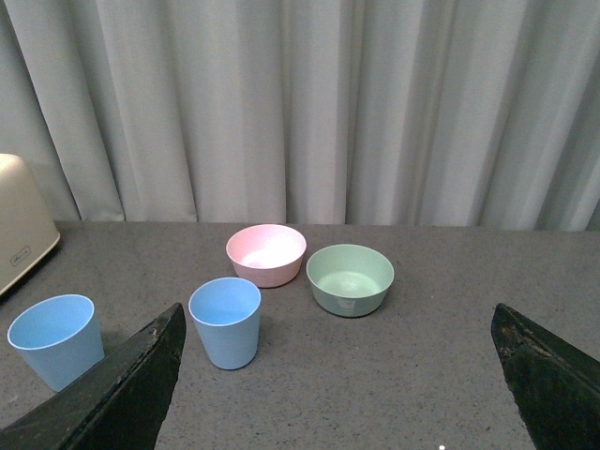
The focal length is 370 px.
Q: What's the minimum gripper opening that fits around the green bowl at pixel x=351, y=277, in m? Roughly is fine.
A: 0.11
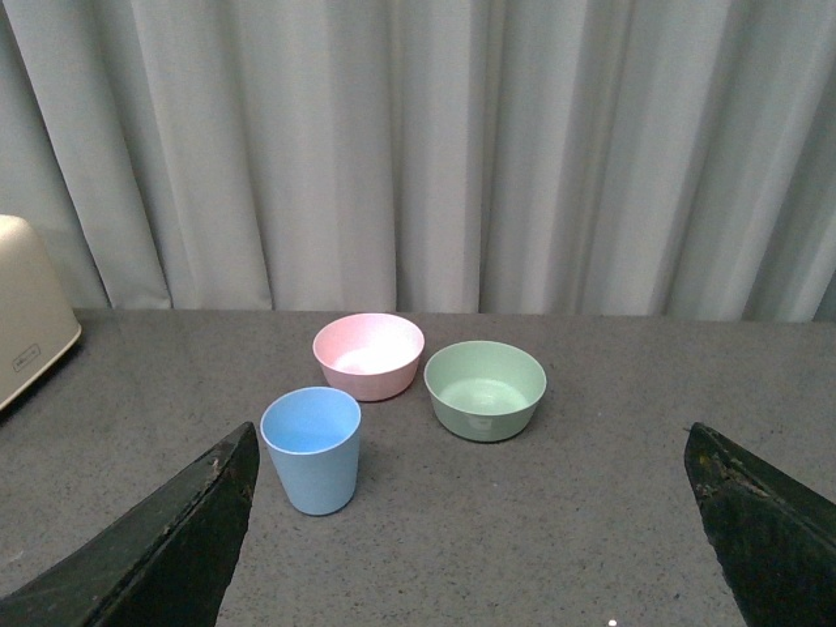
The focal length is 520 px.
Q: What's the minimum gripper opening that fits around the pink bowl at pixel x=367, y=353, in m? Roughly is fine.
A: 0.11
